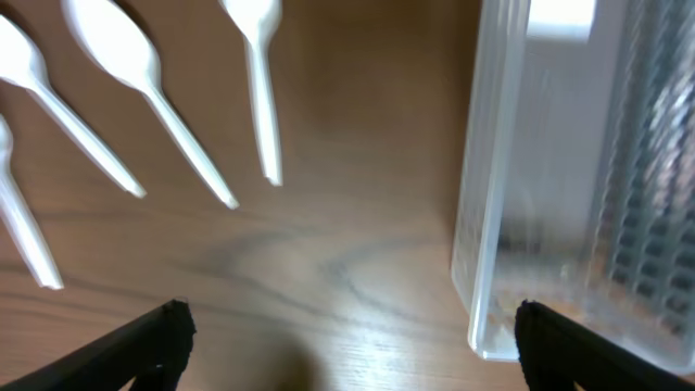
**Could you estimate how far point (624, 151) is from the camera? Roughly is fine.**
26 centimeters.

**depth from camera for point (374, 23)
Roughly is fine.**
25 centimeters.

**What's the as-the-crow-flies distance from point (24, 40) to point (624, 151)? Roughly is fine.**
45 centimeters.

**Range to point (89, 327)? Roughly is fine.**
29 centimeters.

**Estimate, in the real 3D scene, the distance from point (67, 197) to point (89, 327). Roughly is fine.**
11 centimeters.

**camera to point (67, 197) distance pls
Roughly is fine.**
27 centimeters.

